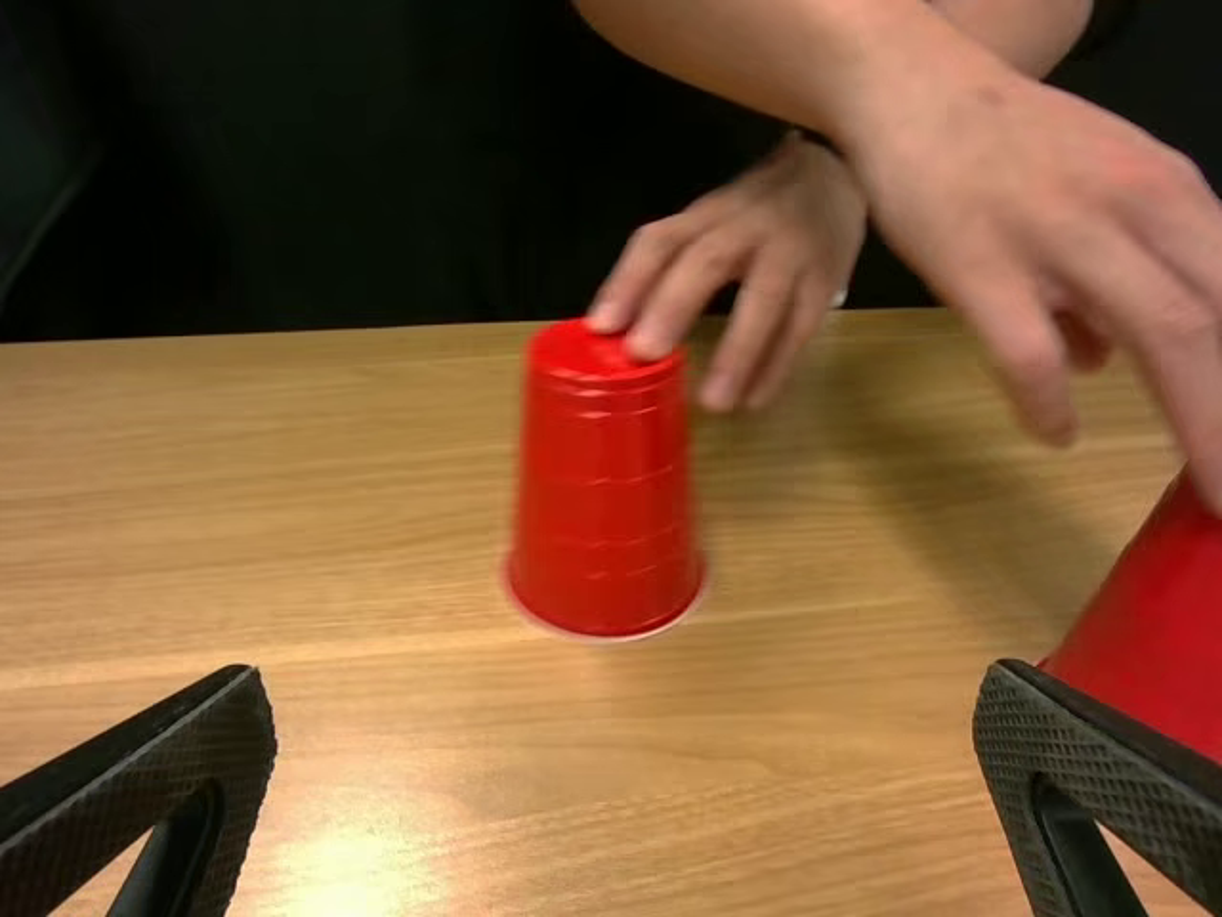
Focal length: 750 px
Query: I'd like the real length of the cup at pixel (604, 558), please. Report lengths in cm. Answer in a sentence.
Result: From one end to the other, the cup at pixel (604, 558) is roughly 12.1cm.
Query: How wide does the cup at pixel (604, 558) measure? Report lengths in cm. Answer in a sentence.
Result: From the image, the width of the cup at pixel (604, 558) is estimated at 7.1cm.
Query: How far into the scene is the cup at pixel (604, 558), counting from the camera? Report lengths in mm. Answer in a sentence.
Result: From the viewpoint of this photo, the cup at pixel (604, 558) is 304mm away.
